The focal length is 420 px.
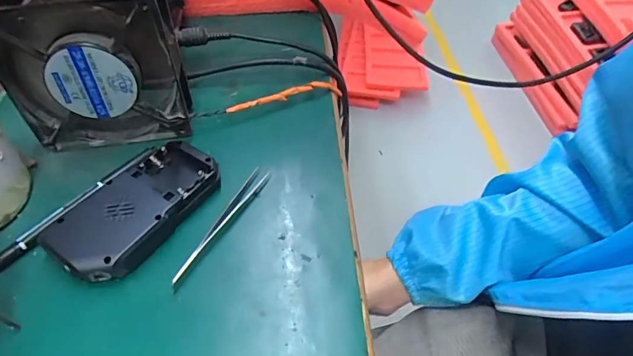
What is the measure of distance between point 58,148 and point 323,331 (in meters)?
0.253

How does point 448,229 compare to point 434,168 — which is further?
point 434,168

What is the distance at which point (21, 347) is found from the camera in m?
0.217

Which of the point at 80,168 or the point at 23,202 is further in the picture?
the point at 80,168

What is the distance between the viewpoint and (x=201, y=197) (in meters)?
0.282

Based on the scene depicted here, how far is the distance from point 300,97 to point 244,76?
62mm

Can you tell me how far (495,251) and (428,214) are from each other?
0.250 feet

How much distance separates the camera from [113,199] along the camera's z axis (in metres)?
0.263

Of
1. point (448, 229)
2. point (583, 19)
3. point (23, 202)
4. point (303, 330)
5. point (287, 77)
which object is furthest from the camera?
point (583, 19)

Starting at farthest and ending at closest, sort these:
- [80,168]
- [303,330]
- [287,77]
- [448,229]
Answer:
[448,229] → [287,77] → [80,168] → [303,330]

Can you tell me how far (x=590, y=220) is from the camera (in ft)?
1.268

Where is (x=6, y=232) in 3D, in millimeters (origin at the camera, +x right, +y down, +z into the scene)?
(-213, 37, 265)

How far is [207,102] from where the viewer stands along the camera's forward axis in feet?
1.188

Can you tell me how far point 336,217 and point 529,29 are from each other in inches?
65.68

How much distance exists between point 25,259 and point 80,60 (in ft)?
0.449

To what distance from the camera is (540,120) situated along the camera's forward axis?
1.500m

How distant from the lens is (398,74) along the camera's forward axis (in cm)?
150.5

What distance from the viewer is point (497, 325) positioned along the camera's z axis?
400 millimetres

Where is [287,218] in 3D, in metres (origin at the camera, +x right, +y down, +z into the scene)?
(-0.020, 0.028, 0.283)

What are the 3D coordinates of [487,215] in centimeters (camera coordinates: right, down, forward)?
(15.9, 3.5, 41.6)

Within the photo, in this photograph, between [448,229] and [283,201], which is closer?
[283,201]

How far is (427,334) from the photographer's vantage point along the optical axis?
0.403m

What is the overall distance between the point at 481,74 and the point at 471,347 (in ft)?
7.941
